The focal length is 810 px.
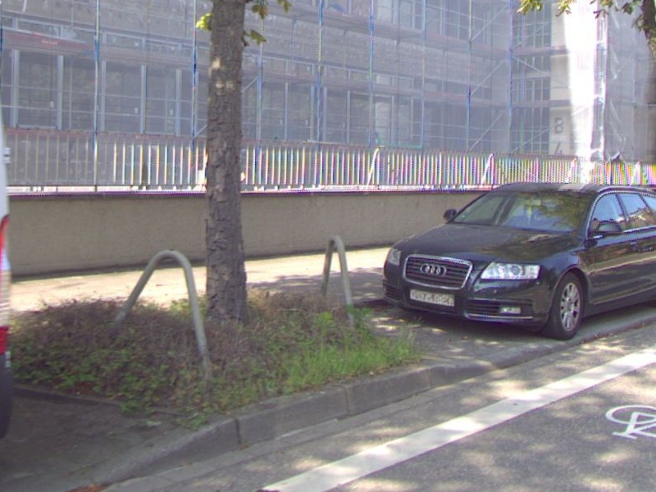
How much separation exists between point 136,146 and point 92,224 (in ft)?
3.99

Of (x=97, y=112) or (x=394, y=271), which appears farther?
(x=97, y=112)

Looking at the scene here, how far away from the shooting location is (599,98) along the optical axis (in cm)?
3195

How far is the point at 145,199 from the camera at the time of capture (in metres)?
10.3

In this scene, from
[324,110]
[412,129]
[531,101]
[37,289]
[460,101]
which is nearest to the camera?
[37,289]

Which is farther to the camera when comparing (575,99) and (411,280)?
(575,99)

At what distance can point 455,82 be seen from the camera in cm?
3030

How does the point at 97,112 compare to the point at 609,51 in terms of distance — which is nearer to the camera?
the point at 97,112

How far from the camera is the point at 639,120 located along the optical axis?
117 ft

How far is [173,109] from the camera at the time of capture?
790 inches

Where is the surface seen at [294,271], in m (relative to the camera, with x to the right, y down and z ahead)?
(-0.46, 0.32, 10.81)

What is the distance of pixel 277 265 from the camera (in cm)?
1125

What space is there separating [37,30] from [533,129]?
71.1 ft

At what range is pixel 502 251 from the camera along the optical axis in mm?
8072

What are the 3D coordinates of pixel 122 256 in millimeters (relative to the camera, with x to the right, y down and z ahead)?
(-2568, 149, 10043)

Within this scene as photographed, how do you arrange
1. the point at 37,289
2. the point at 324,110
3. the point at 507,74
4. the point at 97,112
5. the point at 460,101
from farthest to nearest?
the point at 507,74 > the point at 460,101 > the point at 324,110 > the point at 97,112 > the point at 37,289

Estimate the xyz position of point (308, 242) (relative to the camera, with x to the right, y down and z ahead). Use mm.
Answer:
(-321, -60, 12904)

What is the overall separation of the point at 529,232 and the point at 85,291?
14.9 ft

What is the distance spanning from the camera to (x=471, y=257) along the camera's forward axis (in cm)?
808

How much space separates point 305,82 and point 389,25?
15.4 feet

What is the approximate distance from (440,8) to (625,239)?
21573 millimetres

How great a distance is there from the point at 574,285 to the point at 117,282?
4652 millimetres

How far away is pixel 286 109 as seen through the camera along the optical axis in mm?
23294
